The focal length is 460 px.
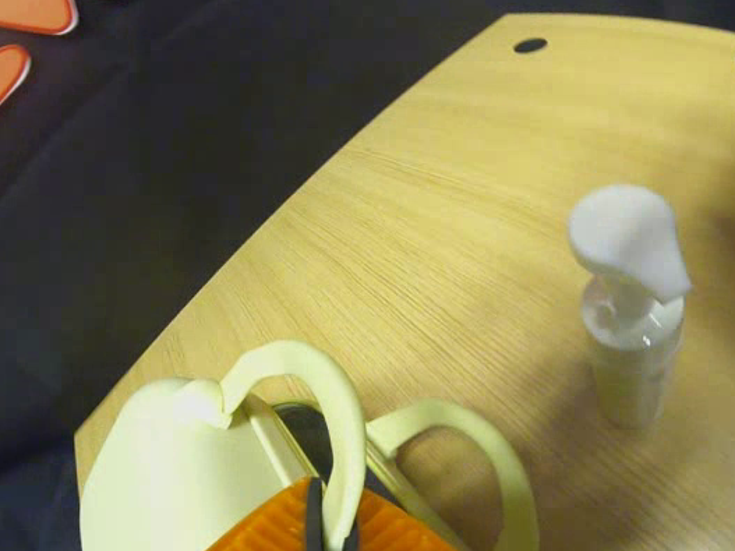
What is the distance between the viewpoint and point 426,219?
0.46 meters

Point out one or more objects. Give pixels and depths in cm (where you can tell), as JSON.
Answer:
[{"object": "white pump bottle", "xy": [629, 317], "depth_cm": 15.0}, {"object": "counter", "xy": [413, 212], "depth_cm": 47.4}, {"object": "pale yellow suitcase", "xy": [155, 477]}]

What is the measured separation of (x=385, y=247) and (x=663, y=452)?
0.34 metres

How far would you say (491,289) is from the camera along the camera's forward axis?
14.37 inches

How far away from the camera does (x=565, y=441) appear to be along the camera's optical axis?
0.26 metres

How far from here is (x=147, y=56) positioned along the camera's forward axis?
1.284ft

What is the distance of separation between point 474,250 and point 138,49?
42.5 cm

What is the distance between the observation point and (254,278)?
55.9 cm

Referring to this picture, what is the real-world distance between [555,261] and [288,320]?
0.28 m

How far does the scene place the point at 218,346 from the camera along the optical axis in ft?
1.68

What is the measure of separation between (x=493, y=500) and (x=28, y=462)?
0.78 m

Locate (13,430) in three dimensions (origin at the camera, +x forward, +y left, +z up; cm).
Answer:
(51.7, 57.7, -27.8)

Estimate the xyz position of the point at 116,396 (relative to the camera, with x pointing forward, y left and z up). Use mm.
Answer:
(585, 386, -208)

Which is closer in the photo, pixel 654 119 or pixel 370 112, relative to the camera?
pixel 654 119

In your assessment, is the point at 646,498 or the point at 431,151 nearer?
the point at 646,498

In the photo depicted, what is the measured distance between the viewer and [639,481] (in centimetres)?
21.4

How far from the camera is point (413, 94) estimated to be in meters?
0.64

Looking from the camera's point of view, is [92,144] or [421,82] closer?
[92,144]
